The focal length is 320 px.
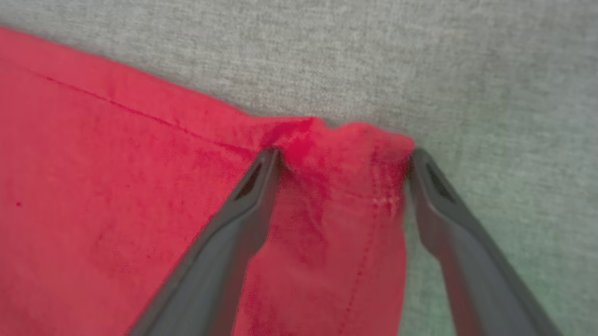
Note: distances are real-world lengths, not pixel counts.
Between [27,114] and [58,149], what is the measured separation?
0.064 feet

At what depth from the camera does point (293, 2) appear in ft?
0.318

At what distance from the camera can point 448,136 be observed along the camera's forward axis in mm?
88

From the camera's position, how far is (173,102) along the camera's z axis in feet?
0.364

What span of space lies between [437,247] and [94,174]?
0.383ft

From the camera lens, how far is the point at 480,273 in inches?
2.48

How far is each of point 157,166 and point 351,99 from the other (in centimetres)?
7.0

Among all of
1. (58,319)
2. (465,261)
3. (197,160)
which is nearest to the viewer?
(465,261)

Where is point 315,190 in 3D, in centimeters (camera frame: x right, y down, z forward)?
(0.5, 0.7, 10.0)

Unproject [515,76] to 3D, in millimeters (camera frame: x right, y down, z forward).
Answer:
(61, -26, 82)

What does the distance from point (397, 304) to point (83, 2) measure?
15.0 cm

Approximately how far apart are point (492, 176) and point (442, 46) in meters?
0.040

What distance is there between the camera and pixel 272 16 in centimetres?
9.9

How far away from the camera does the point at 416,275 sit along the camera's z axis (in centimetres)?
9.7

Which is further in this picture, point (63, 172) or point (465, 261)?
point (63, 172)

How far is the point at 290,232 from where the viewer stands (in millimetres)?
105

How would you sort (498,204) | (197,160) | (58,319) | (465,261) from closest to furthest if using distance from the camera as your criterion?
(465,261)
(498,204)
(197,160)
(58,319)

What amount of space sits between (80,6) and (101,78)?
0.028m

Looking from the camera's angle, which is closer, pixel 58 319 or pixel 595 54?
pixel 595 54

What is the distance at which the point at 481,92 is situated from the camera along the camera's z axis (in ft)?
0.277

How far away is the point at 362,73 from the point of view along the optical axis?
9.3 cm

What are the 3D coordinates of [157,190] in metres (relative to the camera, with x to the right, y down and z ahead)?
(-0.048, 0.007, 0.116)

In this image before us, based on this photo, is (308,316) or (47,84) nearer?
(308,316)
